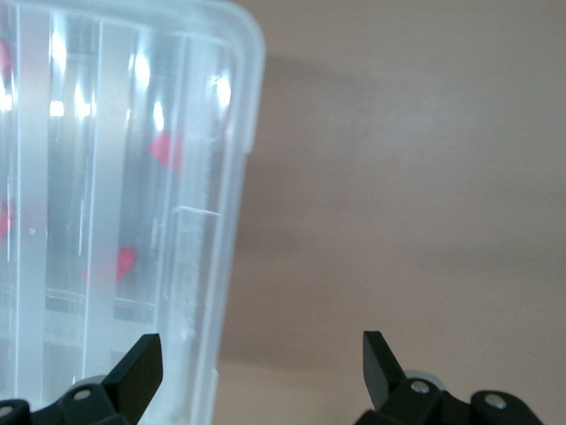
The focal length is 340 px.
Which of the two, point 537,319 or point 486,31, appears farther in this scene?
point 537,319

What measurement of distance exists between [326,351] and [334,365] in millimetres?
27

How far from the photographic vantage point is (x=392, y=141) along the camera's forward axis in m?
0.43

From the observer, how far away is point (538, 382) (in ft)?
1.66

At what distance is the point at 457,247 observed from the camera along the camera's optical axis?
463mm

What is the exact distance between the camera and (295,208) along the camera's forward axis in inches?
17.88

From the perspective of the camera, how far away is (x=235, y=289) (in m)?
0.48

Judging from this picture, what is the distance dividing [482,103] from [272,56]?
0.876 feet

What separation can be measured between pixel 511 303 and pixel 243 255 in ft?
1.26

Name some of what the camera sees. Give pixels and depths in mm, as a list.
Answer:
- bare brown table (407, 176): 444 mm
- box (238, 176): 446 mm

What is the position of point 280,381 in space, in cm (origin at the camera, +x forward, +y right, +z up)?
(50.8, -0.7, -24.9)

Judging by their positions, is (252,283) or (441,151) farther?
(252,283)

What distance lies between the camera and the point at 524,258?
46.5 centimetres

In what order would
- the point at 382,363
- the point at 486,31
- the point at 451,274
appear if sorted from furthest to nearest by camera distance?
the point at 451,274 > the point at 486,31 > the point at 382,363

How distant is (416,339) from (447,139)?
11.14 inches

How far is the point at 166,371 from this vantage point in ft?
1.09

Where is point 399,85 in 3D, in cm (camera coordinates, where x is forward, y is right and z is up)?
(42.0, 14.1, 15.8)

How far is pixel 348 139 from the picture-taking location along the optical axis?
0.43 m
